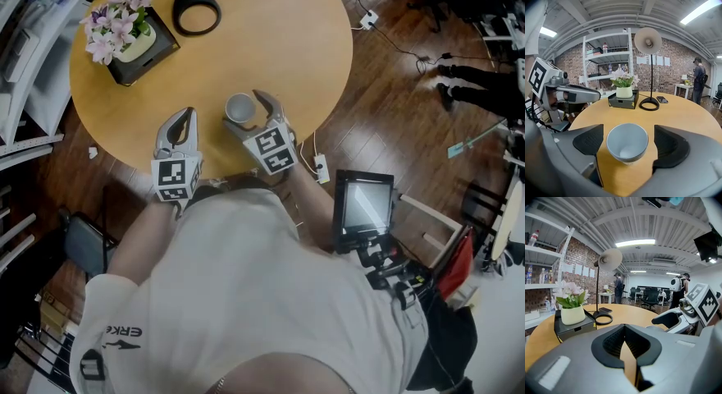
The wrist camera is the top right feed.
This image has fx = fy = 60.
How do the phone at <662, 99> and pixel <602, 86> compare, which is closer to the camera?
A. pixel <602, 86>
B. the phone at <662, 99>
B. the phone at <662, 99>
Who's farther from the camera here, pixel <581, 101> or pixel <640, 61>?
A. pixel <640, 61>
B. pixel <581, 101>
A. pixel <640, 61>
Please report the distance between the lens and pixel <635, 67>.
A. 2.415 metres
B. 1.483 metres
B. 1.483 metres
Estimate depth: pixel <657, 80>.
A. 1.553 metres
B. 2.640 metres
A. 1.553 metres
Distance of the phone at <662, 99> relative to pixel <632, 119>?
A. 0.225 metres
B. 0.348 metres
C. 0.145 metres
B. 0.348 metres
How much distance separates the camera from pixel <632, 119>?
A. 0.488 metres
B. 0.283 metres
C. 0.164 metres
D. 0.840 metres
B. 0.283 metres
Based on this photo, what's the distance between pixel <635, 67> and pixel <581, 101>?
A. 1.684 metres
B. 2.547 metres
A. 1.684 metres
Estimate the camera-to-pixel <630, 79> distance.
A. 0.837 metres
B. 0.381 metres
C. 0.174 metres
B. 0.381 metres
